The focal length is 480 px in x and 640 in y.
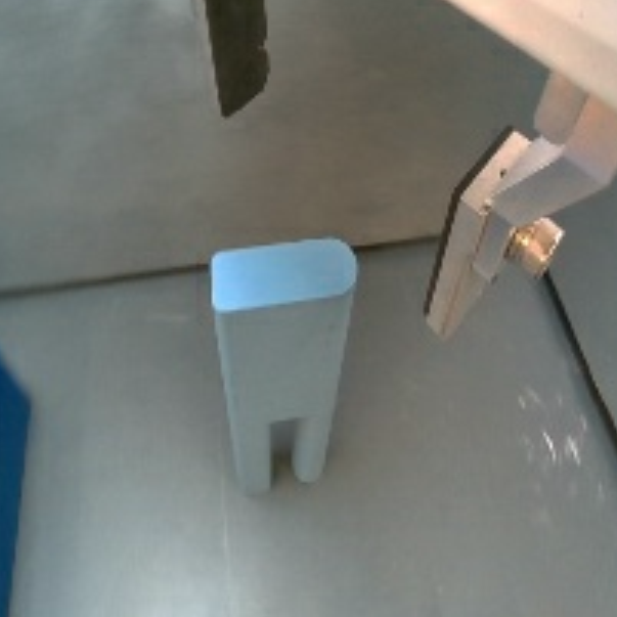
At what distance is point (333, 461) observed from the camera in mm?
299

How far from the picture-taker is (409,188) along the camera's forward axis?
14.06 inches

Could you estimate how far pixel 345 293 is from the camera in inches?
6.67

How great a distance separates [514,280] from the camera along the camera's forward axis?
36.4 centimetres

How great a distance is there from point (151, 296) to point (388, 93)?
0.662ft

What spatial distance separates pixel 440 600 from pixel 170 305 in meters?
0.22

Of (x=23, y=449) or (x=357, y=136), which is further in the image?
(x=357, y=136)

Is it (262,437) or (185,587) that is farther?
(185,587)

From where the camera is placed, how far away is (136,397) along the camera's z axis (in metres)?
0.31

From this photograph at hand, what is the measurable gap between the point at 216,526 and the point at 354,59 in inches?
9.72

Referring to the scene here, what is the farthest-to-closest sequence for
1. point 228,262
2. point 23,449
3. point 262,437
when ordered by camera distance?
point 23,449 > point 262,437 > point 228,262

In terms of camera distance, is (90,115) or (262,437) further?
(90,115)

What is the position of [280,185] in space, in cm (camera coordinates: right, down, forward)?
(-2.0, -6.6, 34.2)

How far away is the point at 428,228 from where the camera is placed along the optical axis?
36.7 centimetres

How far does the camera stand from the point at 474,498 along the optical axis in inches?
11.57

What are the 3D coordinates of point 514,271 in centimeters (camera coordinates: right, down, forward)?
(15.9, -2.2, 36.8)

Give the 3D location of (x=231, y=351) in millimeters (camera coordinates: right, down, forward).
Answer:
(-29, 12, 180)

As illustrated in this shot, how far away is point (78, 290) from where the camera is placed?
341 mm

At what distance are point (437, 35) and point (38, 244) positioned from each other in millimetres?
301

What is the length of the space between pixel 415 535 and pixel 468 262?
195 millimetres

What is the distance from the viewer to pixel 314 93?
0.33m

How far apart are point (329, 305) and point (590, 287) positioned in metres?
0.25

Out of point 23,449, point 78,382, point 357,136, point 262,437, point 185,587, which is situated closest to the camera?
point 262,437
